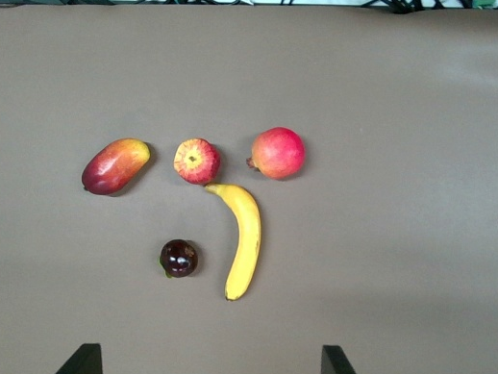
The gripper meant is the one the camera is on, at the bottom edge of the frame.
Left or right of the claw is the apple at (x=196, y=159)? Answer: left
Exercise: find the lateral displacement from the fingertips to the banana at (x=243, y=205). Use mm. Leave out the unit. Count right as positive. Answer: 23
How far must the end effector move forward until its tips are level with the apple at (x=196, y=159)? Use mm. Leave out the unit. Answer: 400
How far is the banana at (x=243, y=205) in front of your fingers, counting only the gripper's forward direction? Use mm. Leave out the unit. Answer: 417
